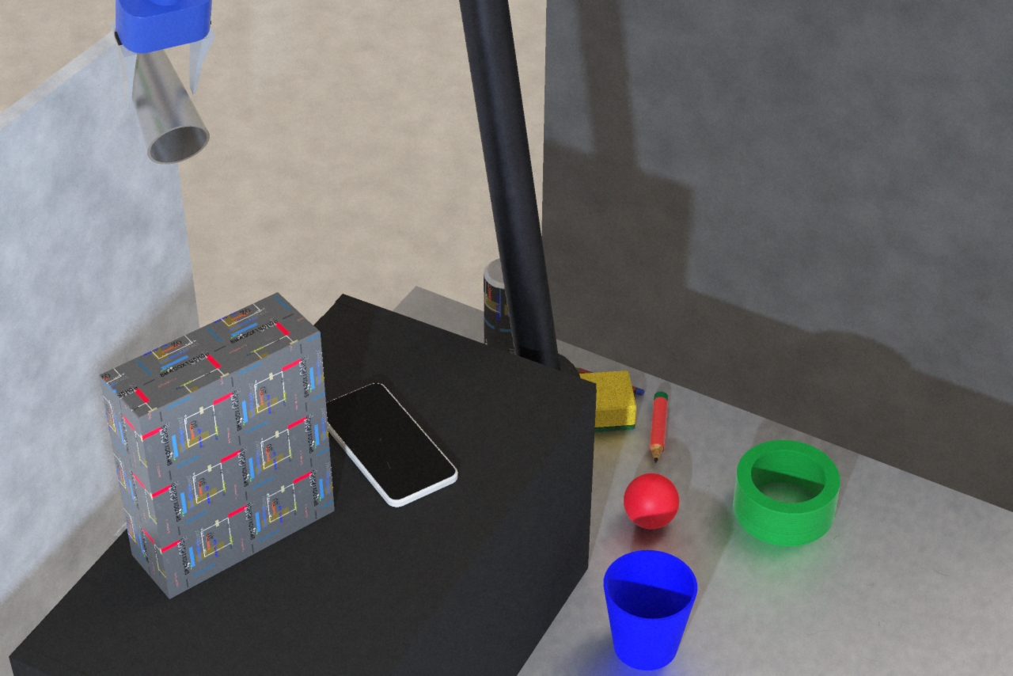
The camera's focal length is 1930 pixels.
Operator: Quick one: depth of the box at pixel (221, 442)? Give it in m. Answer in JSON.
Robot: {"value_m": 1.52}
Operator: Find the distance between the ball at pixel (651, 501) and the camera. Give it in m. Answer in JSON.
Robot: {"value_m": 1.93}
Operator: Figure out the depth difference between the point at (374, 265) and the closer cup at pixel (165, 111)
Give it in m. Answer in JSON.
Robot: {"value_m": 1.48}
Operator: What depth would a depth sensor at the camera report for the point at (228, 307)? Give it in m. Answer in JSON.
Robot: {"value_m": 3.34}
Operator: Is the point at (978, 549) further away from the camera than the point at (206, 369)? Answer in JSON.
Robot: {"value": true}
